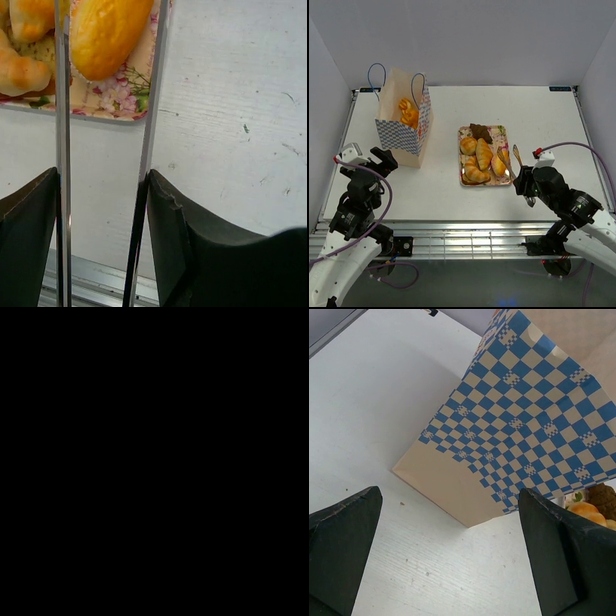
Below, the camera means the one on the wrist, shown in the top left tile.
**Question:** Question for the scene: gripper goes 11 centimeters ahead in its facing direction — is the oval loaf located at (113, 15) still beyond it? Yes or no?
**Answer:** yes

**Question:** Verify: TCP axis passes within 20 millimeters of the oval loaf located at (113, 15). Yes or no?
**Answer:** yes

